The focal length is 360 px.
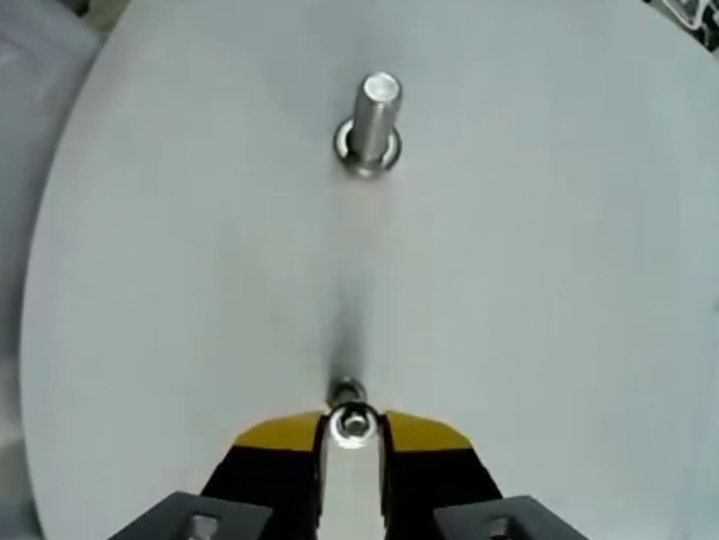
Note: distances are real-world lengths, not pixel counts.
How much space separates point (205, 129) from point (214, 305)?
10.8 cm

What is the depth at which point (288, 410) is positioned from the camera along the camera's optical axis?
173 mm

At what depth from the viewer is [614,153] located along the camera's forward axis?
0.22 meters

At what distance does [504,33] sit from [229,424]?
33.8cm

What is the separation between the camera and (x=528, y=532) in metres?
0.05

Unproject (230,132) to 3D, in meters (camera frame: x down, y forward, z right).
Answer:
(-0.082, 0.195, -0.077)

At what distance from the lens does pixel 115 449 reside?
6.24 inches

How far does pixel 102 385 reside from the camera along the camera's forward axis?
164mm

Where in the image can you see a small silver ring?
[354, 429]

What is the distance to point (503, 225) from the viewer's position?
0.20m

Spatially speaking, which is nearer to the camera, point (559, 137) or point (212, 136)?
point (212, 136)

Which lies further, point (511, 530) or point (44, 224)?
point (44, 224)

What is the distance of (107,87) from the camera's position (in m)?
0.19

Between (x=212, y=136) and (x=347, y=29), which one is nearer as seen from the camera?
(x=212, y=136)

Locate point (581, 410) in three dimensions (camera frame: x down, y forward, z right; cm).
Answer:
(9.1, 18.7, 14.4)

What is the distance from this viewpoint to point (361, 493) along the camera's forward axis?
0.17 metres

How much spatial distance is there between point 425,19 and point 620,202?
20.1 centimetres

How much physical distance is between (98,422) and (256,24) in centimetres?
29.0
